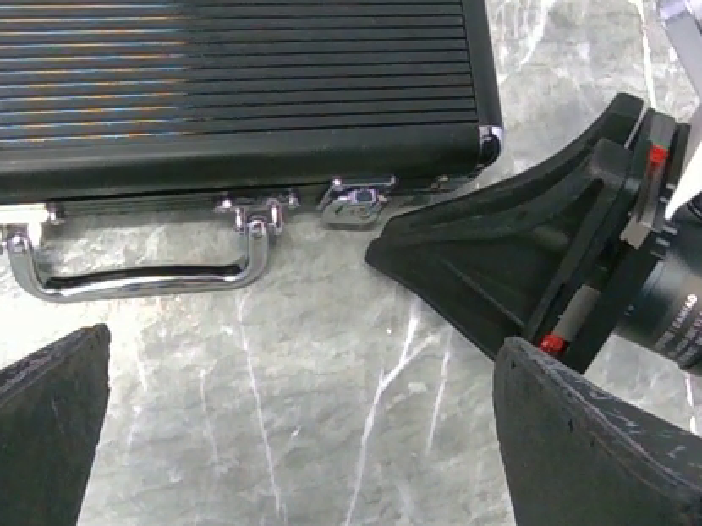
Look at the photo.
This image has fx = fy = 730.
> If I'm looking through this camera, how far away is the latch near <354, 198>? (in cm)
It's 30.0 cm away.
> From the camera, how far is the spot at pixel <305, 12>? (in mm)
Somewhere near 283 mm.
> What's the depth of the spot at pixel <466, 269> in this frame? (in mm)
It's 301 mm away.
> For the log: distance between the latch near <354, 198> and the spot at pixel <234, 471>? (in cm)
It comes to 13.0 cm.
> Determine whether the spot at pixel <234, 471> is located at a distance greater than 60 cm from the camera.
No.
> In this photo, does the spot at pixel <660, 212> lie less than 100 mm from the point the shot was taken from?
No.
